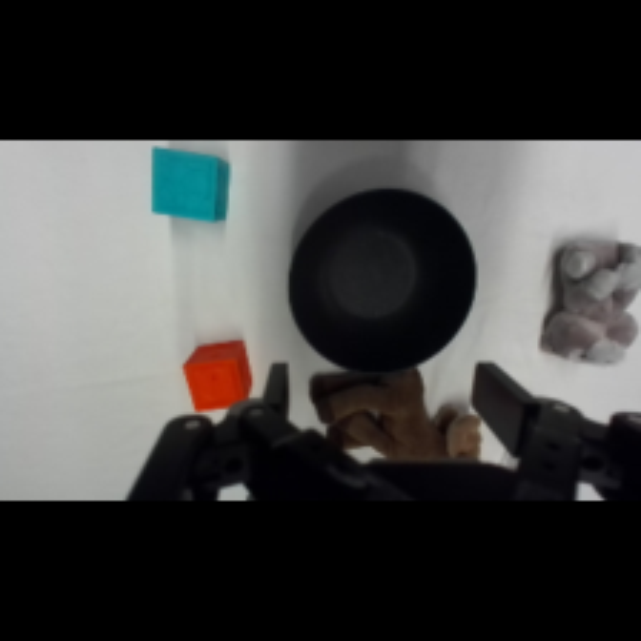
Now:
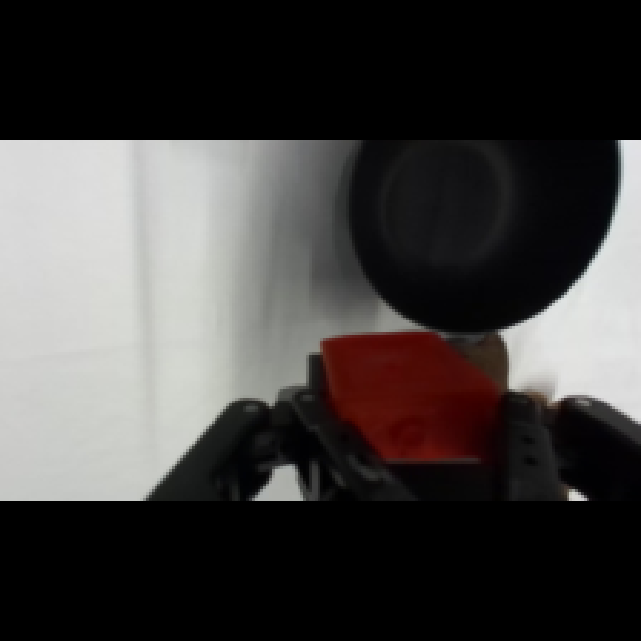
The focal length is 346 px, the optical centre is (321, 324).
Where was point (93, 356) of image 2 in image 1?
[126, 384]
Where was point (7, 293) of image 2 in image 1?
[67, 342]
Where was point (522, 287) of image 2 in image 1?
[425, 336]
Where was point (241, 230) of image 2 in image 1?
[226, 296]
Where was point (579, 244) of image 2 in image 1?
[459, 309]
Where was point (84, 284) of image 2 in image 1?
[119, 335]
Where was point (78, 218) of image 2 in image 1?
[114, 292]
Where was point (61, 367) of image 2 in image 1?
[104, 392]
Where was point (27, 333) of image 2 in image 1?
[81, 369]
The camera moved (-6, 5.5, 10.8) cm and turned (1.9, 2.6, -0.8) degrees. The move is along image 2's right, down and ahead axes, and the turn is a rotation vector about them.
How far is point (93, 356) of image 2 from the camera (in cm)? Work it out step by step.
Match in image 1: (126, 384)
Lens distortion: small
Without the rotation = (126, 384) rotated by (-1.9, -2.6, 0.8) degrees = (102, 395)
Shift in y = 395 − 356 = 39 px
Pixels from centre = 395 − 324 = 71 px
Depth = (focal length × move down − pixels from centre × move ahead) ÷ shift = (346 × 5.5 − 71 × 10.8) ÷ 39 = (1903 − 766.8) ÷ 39 = 1136.2 ÷ 39 = 29.1 cm
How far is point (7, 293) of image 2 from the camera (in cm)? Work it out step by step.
Match in image 1: (67, 342)
Lens distortion: small
Without the rotation = (67, 342) rotated by (-1.9, -2.6, 0.8) degrees = (41, 351)
Shift in y = 351 − 293 = 58 px
Pixels from centre = 351 − 324 = 27 px
Depth = (focal length × move down − pixels from centre × move ahead) ÷ shift = (346 × 5.5 − 27 × 10.8) ÷ 58 = (1903 − 291.6) ÷ 58 = 1611.4 ÷ 58 = 27.8 cm
